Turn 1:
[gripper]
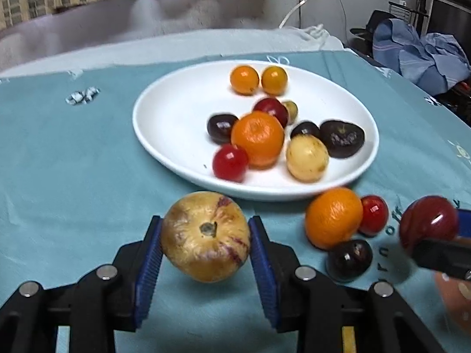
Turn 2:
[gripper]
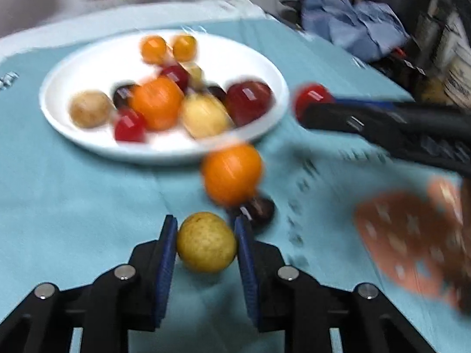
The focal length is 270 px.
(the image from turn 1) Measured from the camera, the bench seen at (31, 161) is 25.1 cm away.
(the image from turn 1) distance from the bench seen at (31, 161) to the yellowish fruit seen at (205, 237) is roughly 24.3 cm
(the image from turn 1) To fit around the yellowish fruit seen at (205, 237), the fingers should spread 3.7 cm.
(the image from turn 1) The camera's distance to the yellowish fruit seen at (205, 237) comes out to 10.3 cm.
